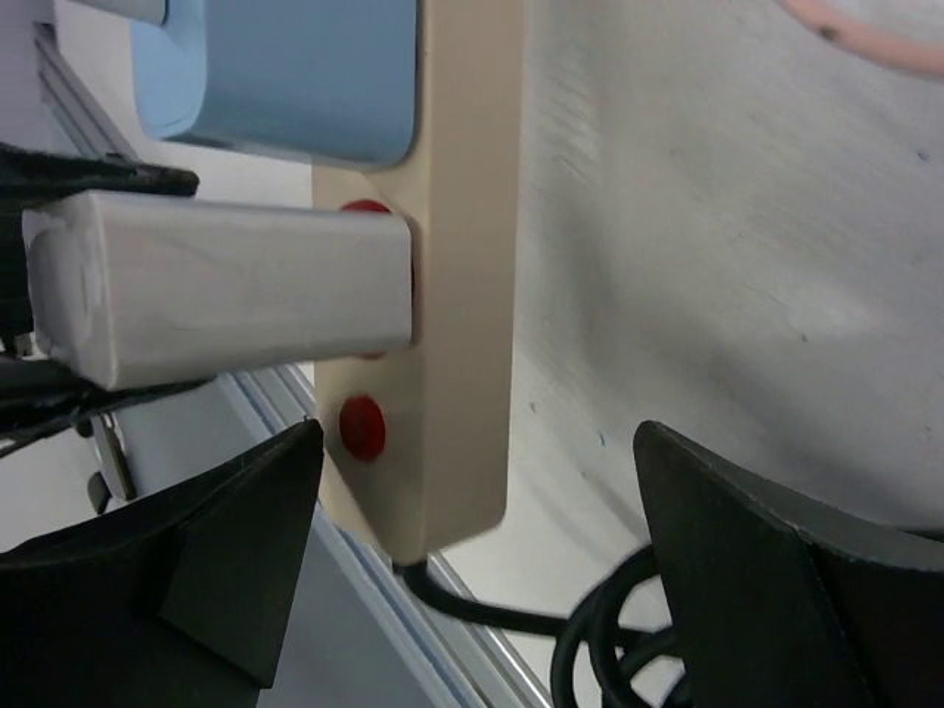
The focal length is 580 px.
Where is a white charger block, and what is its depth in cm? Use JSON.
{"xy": [155, 291], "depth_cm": 8.5}
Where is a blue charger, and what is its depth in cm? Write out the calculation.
Position in the image: (297, 80)
Edge pixels: (134, 84), (415, 84)
Size in pixels = 415 - 134 = 281 px
True size: about 4.9 cm
Distance = focal length * true size / size in pixels = 580 * 4.9 / 281 = 10.1 cm
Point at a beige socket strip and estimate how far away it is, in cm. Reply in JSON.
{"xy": [434, 490], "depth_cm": 12.3}
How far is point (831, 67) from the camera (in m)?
0.132
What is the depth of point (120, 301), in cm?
8.2
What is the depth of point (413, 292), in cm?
11.9
